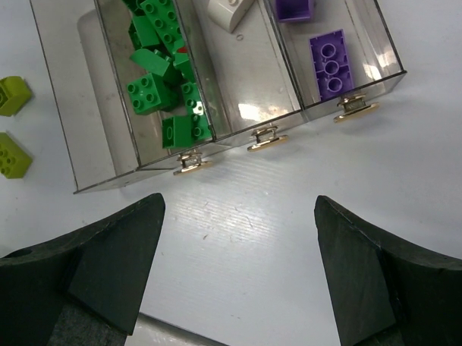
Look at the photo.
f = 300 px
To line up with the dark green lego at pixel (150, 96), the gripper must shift left.
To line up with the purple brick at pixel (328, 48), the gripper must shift right.
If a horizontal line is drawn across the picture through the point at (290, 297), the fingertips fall above it.
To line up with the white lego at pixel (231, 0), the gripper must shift left.
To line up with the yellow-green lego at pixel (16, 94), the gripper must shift left.
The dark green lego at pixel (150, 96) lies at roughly 28.9 cm from the camera.
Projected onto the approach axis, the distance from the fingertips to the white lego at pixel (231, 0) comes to 23.5 cm.
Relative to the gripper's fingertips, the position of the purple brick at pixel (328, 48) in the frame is higher.
